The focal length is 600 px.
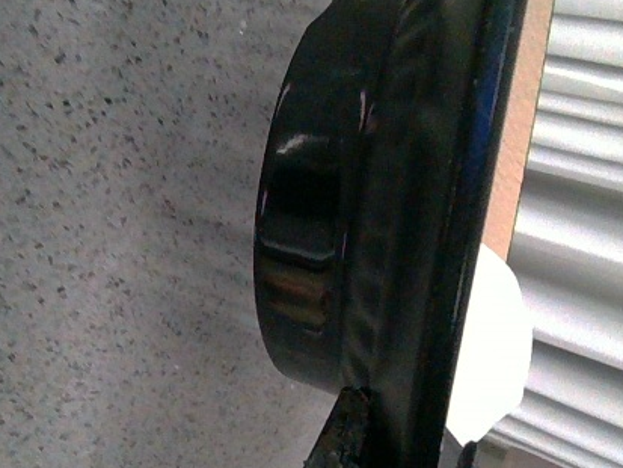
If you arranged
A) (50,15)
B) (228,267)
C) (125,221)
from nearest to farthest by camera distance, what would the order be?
(50,15) → (125,221) → (228,267)

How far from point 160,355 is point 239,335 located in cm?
5.7

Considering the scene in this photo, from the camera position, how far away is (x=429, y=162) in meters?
0.071

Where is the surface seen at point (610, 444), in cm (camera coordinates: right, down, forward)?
(33.0, 23.3, 64.6)

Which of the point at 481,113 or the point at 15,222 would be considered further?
the point at 15,222

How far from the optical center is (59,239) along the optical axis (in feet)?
0.548

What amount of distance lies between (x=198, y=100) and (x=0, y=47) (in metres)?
0.074

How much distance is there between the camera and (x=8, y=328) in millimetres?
159

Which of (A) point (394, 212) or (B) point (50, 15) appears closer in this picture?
(A) point (394, 212)

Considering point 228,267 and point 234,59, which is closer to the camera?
point 234,59

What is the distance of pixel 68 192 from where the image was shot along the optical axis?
6.54 inches

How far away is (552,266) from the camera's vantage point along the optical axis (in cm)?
66.3

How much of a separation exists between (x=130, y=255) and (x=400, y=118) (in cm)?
13.3

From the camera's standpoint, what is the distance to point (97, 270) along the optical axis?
0.183 metres

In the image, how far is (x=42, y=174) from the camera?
0.515 feet

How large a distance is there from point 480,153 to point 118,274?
6.04 inches

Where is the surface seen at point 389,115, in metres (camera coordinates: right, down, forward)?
(0.012, -0.018, 0.092)

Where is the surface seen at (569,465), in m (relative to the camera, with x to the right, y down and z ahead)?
(0.301, 0.271, 0.682)

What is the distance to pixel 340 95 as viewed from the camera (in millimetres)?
117

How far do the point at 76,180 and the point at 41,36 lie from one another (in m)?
0.039

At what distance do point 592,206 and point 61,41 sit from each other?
0.598 metres

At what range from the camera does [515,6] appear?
0.062m

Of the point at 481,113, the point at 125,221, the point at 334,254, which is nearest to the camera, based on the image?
the point at 481,113
